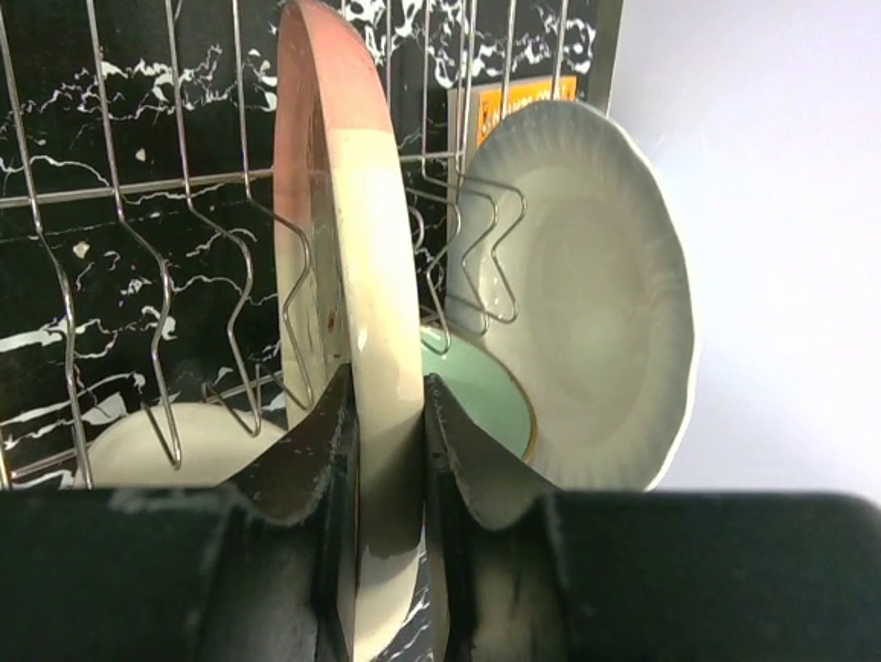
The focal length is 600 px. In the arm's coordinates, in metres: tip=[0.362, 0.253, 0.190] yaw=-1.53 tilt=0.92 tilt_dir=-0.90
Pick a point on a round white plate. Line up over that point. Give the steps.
Round white plate: pixel (598, 348)
Going straight down, the gripper lands at: (102, 247)
Offset right in the image: about 0.161 m
Offset up in the image: about -0.056 m
Image right, in the arm's axes = (cos(yaw), sin(yaw)) = (cos(-1.53), sin(-1.53)) = (0.041, -0.999)
Image up, in the arm's axes = (-sin(yaw), cos(yaw)) = (0.999, 0.041)
Move = offset right * image right + offset up * image up = 0.161 * (0.041, -0.999) + (-0.056) * (0.999, 0.041) = (-0.049, -0.163) m
Target = tip + move = (0.362, 0.253) + (-0.049, -0.163) = (0.313, 0.090) m
Length of the move = sqrt((-0.049)^2 + (-0.163)^2) = 0.170 m
Already lined up (within 0.02 m)? 0.170 >= 0.02, so no
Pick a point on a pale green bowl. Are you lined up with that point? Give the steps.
Pale green bowl: pixel (479, 380)
Going straight down, the gripper lands at: (102, 247)
Offset right in the image: about 0.159 m
Offset up in the image: about -0.098 m
Image right, in the arm's axes = (cos(yaw), sin(yaw)) = (cos(-1.53), sin(-1.53)) = (0.041, -0.999)
Image up, in the arm's axes = (-sin(yaw), cos(yaw)) = (0.999, 0.041)
Move = offset right * image right + offset up * image up = 0.159 * (0.041, -0.999) + (-0.098) * (0.999, 0.041) = (-0.091, -0.163) m
Target = tip + move = (0.362, 0.253) + (-0.091, -0.163) = (0.271, 0.090) m
Length of the move = sqrt((-0.091)^2 + (-0.163)^2) = 0.187 m
Lined up (within 0.02 m)? 0.187 >= 0.02, so no
